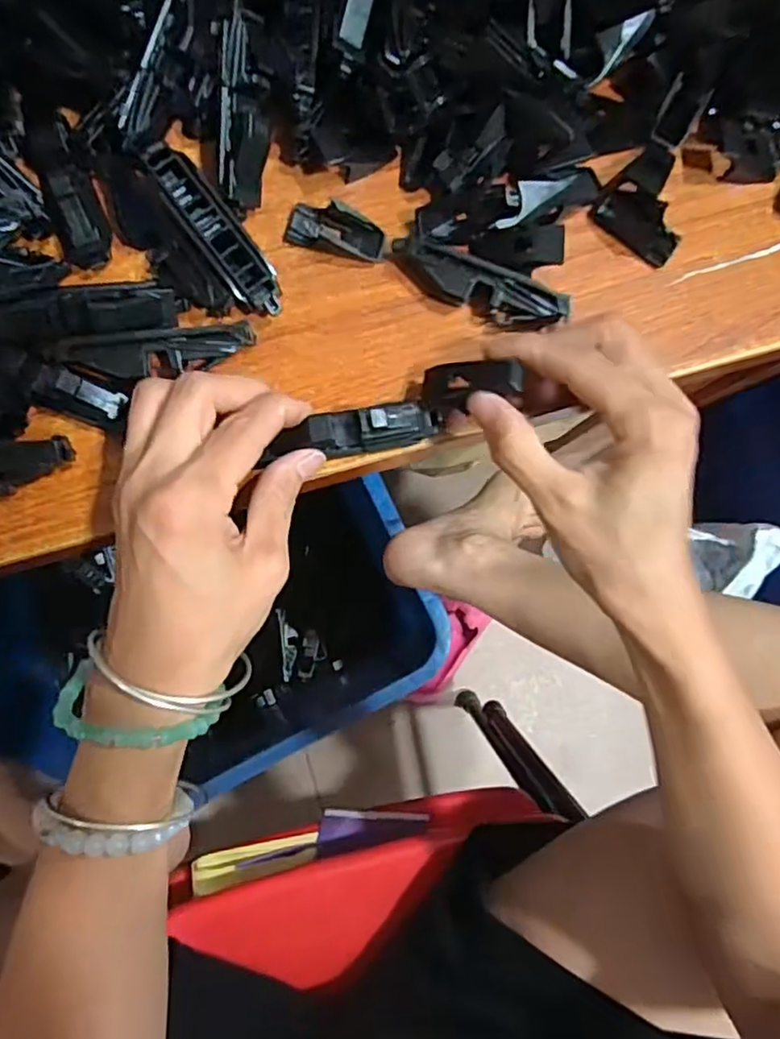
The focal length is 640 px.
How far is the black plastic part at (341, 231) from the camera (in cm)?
28.1
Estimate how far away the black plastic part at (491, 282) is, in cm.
28.0
